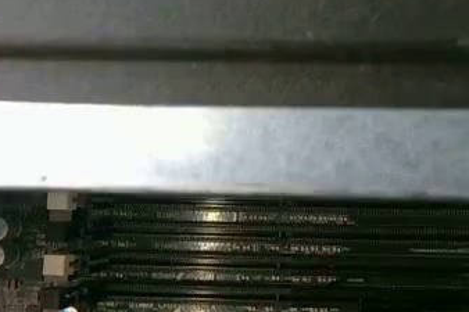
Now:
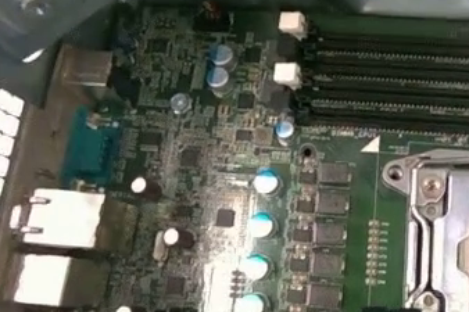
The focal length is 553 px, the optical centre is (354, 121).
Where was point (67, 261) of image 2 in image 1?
out of view
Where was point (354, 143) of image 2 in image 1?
out of view
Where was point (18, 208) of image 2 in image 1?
out of view
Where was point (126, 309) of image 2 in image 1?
out of view
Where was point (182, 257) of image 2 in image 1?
out of view
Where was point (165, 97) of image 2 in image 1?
out of view
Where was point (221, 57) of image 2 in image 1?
out of view
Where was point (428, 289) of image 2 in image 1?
out of view
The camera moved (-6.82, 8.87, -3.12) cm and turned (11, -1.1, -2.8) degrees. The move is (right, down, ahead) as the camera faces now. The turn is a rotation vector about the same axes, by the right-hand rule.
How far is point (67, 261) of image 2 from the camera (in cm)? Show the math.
Same point in image 1: out of view, so can't triangulate
Depth by eye: about 16.3 cm
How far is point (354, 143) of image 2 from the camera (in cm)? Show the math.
Same point in image 1: out of view, so can't triangulate
Depth by eye: about 20.1 cm
